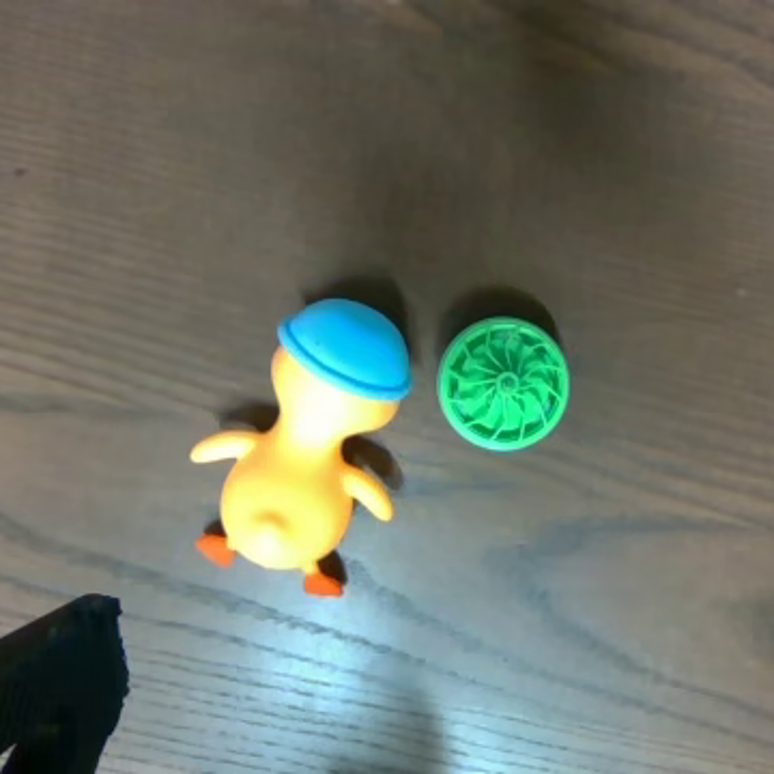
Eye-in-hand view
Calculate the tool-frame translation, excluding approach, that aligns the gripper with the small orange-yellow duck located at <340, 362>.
3.7 cm left; 2.8 cm down
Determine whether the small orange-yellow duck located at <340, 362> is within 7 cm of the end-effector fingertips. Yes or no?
no
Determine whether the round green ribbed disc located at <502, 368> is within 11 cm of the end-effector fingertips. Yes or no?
no
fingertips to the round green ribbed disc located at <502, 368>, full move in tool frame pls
2.1 cm right; 4.0 cm down; 17.5 cm forward
